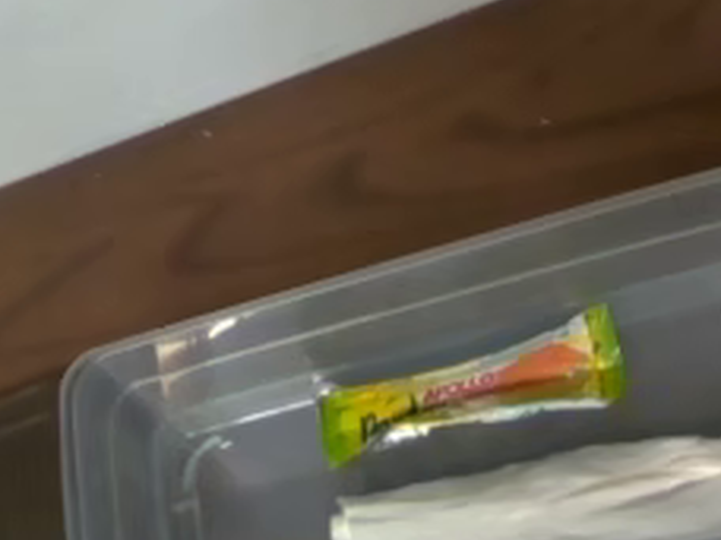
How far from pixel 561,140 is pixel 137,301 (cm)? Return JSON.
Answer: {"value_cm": 23.7}
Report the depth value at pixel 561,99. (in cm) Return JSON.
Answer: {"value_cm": 55.9}
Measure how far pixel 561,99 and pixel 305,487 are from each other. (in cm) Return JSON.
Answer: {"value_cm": 24.0}
